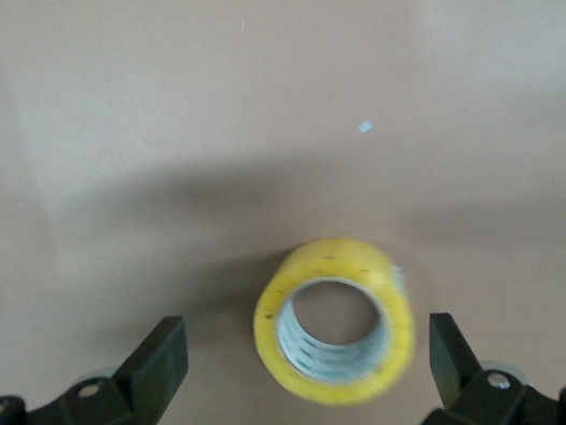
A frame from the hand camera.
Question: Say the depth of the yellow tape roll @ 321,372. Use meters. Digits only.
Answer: 0.305

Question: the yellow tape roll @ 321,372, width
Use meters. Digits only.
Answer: 0.111

